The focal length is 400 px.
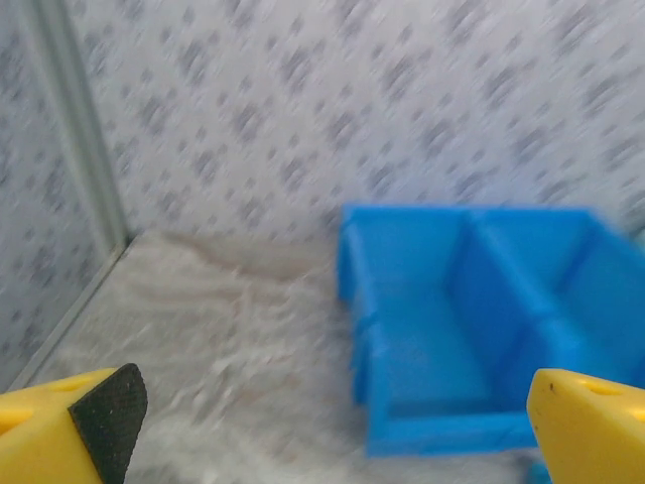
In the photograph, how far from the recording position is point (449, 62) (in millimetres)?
432

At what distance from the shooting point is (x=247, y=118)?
479 mm

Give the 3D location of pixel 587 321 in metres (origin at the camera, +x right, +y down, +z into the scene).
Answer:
(0.305, 0.092, 0.460)

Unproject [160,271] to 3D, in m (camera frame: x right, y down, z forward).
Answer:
(-0.211, 0.037, 0.499)

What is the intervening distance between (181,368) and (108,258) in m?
0.243

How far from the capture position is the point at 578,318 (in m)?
0.472

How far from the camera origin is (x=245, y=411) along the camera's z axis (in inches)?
14.08

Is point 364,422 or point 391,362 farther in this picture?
point 391,362

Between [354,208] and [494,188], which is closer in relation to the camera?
[354,208]

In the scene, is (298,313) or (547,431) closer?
(547,431)

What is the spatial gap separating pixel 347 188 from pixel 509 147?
20.9 centimetres

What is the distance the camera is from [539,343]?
1.032 ft

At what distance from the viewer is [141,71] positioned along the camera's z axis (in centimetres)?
45.0

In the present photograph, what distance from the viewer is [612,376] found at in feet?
1.345

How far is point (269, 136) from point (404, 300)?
0.262 m

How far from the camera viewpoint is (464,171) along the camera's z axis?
0.510 metres

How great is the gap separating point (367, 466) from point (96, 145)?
474 mm

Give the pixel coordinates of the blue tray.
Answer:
(443, 439)
